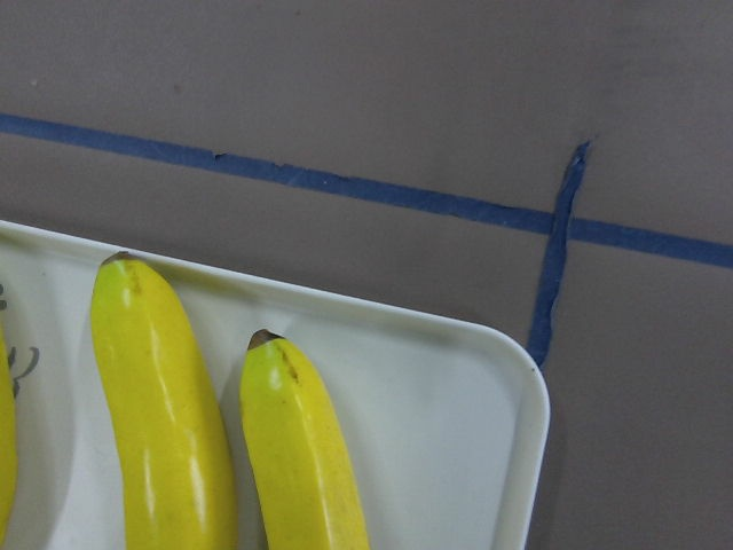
Is the distance from the camera to pixel (136,178) smaller than the distance from the camera to pixel (432,324)? Yes or no? -> no
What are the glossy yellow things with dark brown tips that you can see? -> They are bananas, possibly artificial ones.
distance camera pixel (452,136)
Measure in cm. Digits only. -> 24.8
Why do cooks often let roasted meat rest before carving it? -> Resting helps the meat keep more of its juices when it is cut.
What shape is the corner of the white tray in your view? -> The corner of the tray is rounded.
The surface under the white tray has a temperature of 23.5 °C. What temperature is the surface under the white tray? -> 23.5 °C
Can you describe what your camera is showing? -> Yellow bananas lie on a white tray, which rests on a grey-brown surface marked with crossing strips of blue tape.
